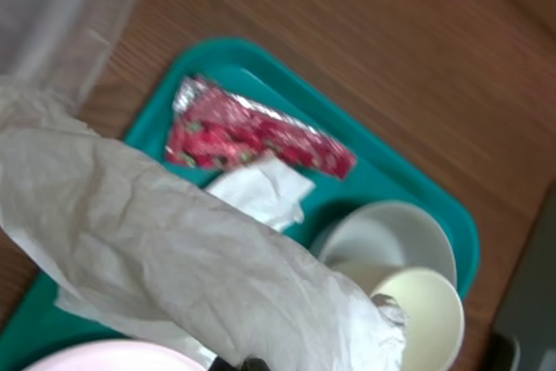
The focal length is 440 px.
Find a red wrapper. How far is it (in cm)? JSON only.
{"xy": [226, 130], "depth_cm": 30.3}
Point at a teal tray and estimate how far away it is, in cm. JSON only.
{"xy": [229, 58], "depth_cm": 30.7}
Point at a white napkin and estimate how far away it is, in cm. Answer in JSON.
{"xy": [264, 188], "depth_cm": 29.1}
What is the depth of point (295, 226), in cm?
34.0
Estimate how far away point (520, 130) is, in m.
0.407
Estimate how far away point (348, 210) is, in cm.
35.2
